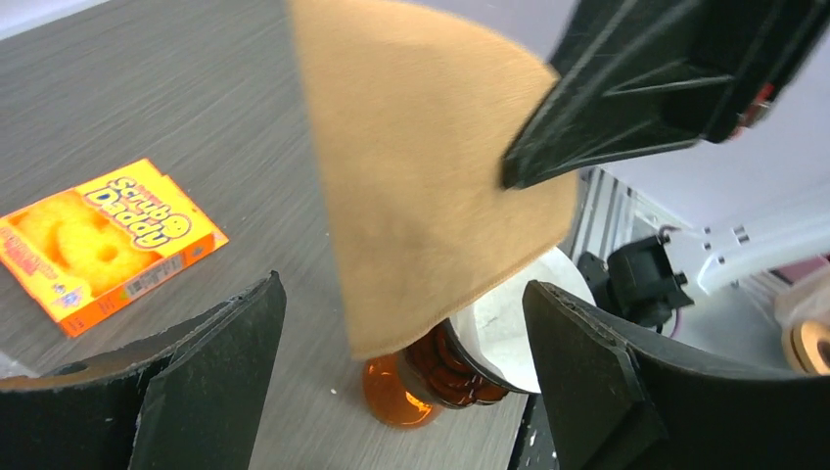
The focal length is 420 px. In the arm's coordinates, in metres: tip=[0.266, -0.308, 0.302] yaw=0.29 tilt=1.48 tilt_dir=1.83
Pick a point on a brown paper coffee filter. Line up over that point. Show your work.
Brown paper coffee filter: at (425, 88)
Where the gripper would land: (405, 288)
Offset right in the image: about -0.018 m (measured in the arm's xy plane; from this camera angle, the point appears right of the landing spot)
Offset up in the image: about 0.023 m
Image right, in the arm's axes = (cos(yaw), sin(yaw)) = (cos(0.29), sin(0.29)) = (0.958, 0.286)
Image up, in the arm's axes = (-sin(yaw), cos(yaw)) = (-0.286, 0.958)
Move = offset right * image right + offset up * image up = -0.018 * (0.958, 0.286) + 0.023 * (-0.286, 0.958) = (-0.024, 0.017) m
Goal = tip + move = (0.266, -0.308) + (-0.024, 0.017) = (0.242, -0.291) m
Length of the move = sqrt((-0.024)^2 + 0.017^2) = 0.029 m
Lined up already (within 0.02 m)? 0.029 >= 0.02, so no
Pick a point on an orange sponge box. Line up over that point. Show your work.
Orange sponge box: at (105, 239)
Where the gripper would land: (405, 288)
Offset right in the image: about -0.188 m
Offset up in the image: about 0.130 m
Image right, in the arm's axes = (cos(yaw), sin(yaw)) = (cos(0.29), sin(0.29)) = (0.958, 0.286)
Image up, in the arm's axes = (-sin(yaw), cos(yaw)) = (-0.286, 0.958)
Move = offset right * image right + offset up * image up = -0.188 * (0.958, 0.286) + 0.130 * (-0.286, 0.958) = (-0.217, 0.071) m
Goal = tip + move = (0.266, -0.308) + (-0.217, 0.071) = (0.049, -0.237) m
Length of the move = sqrt((-0.217)^2 + 0.071^2) = 0.228 m
Lined up already (within 0.02 m)? 0.228 >= 0.02, so no
